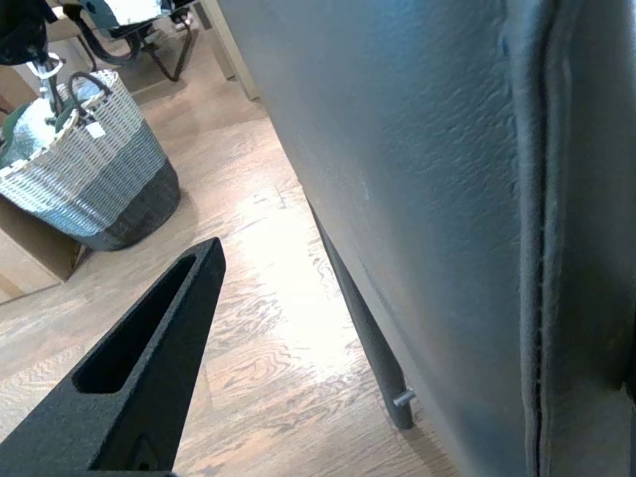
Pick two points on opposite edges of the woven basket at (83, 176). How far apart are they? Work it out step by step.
True size ≈ 38.3 cm
Endpoints: (35, 215), (148, 125)
Size in pixels = √((148 − 35)² + (215 − 125)²) = 144 px
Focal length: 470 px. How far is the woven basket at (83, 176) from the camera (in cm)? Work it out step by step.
Depth = focal length × true size / size in pixels = 470 × 38.3 / 144 = 125.0 cm
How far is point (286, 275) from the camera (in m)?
1.122
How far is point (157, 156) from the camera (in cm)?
140.7
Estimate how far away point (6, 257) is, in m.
1.266
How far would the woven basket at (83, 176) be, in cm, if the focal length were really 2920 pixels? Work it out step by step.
Depth = focal length × true size / size in pixels = 2920 × 38.3 / 144 = 776.6 cm
